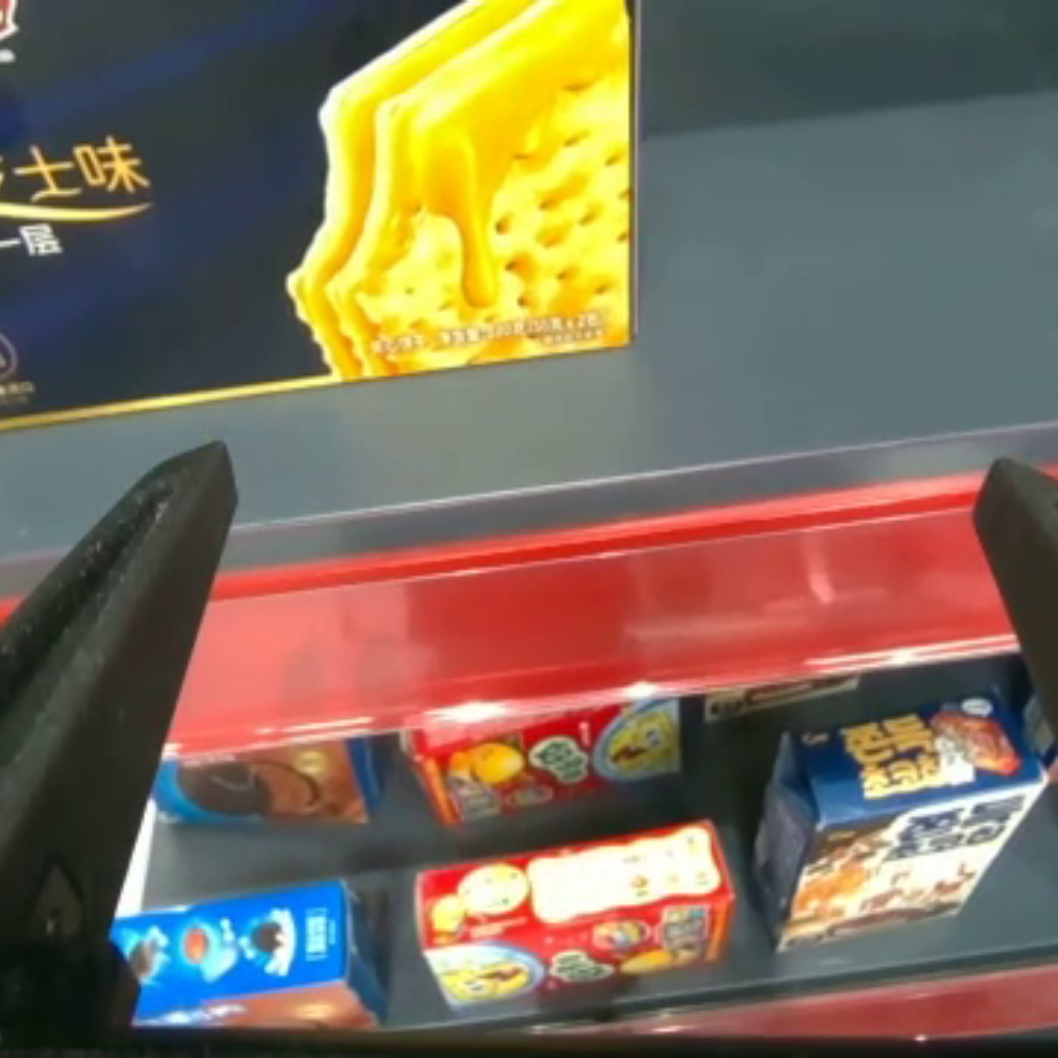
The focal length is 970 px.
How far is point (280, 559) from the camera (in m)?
0.20
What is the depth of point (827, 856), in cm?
42.3
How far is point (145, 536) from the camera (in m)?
0.10
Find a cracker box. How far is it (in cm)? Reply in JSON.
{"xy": [551, 921], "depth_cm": 44.4}
